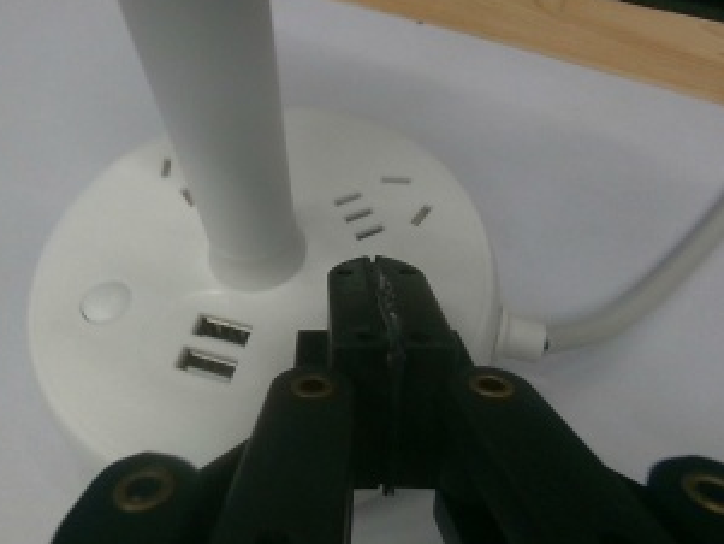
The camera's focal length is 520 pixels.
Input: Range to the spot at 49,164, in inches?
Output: 7 in
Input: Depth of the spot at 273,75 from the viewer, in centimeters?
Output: 9 cm
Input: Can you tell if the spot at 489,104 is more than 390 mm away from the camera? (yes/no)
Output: no
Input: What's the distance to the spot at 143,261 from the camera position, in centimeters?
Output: 13 cm
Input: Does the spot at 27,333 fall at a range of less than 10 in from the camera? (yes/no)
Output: yes
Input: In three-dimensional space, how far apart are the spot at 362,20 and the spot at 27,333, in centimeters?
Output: 20 cm
